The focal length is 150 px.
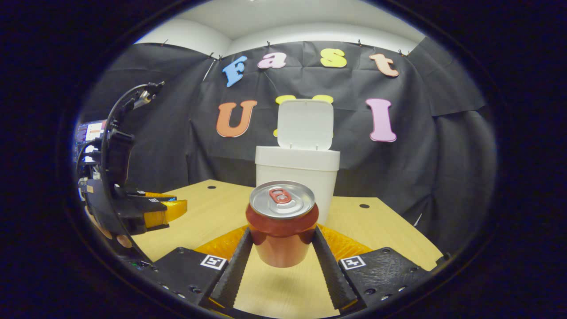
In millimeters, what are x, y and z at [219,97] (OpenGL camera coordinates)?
(-530, 607, -911)

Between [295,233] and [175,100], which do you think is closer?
[295,233]

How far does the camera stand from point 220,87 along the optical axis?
911 mm

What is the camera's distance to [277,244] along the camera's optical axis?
9.8 centimetres

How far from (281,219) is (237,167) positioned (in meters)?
0.855

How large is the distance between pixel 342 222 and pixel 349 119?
607 millimetres

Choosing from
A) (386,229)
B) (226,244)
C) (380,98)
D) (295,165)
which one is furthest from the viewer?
(380,98)

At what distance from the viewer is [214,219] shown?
433 mm

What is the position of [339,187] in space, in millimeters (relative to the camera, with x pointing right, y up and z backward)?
(307, -150, -761)

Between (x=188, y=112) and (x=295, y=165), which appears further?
(x=188, y=112)

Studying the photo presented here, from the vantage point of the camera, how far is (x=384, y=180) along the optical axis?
0.670 m

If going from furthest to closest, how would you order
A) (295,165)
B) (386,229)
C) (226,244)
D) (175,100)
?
(175,100)
(386,229)
(295,165)
(226,244)

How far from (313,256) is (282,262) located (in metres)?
0.248

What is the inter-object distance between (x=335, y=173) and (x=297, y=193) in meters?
0.208

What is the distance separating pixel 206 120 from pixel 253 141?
0.462 meters

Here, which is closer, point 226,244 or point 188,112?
point 226,244

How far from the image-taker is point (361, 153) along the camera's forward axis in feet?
2.276

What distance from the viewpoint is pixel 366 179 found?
2.318ft

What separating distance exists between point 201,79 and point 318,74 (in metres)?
0.995

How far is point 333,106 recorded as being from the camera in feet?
2.397

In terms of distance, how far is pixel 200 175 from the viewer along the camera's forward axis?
0.962m

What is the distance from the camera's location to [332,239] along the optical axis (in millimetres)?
103

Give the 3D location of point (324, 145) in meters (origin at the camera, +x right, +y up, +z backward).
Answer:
(0.134, 0.073, -0.465)
